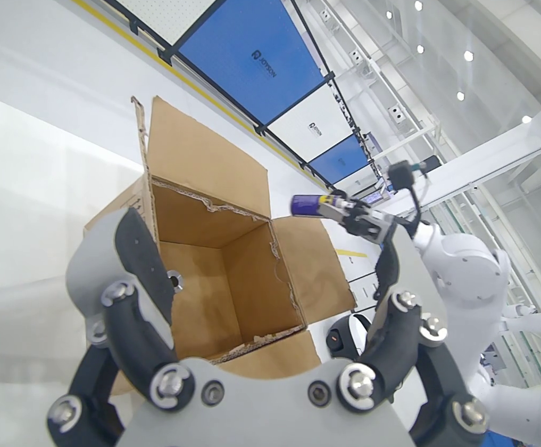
Seen from the camera, the spray can @ [309, 205] lies at a depth of 46 cm.
The box @ [218, 237] and the spray can @ [309, 205] are 21 cm apart.
From the lens, point [312, 213] is about 47 cm away.
Looking through the camera, point [357, 78] is about 574 cm away.
Along the camera's viewing axis, the box @ [218, 237] is 54 cm out.
In the depth comparison of point [77, 284] and point [80, 3], the closer one is point [77, 284].
The z-distance from the camera to point [514, 42] is 382 cm.
